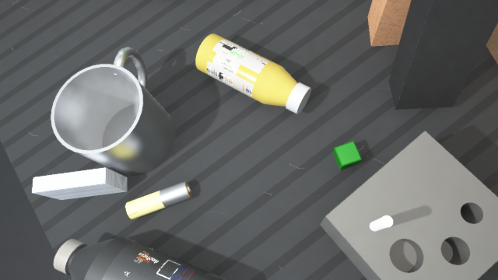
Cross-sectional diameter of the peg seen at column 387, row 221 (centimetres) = 0.7
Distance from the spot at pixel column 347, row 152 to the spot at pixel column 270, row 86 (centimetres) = 10.0
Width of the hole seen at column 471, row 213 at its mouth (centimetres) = 1.6
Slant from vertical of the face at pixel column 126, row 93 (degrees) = 0
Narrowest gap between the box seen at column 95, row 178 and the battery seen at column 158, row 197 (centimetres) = 1.5
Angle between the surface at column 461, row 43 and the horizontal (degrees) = 74
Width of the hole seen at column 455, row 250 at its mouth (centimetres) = 2.0
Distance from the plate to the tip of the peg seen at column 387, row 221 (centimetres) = 4.1
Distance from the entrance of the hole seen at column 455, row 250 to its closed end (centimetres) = 3.0
